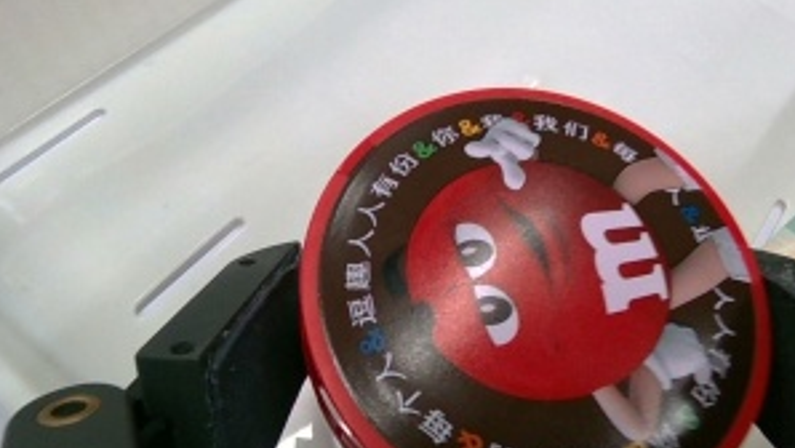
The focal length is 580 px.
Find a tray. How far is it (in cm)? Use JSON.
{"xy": [89, 113], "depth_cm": 16.7}
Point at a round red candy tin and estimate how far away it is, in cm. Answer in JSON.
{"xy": [534, 313], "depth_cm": 7.3}
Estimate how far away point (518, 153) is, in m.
0.082
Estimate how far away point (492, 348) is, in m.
0.071
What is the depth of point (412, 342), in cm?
7.0
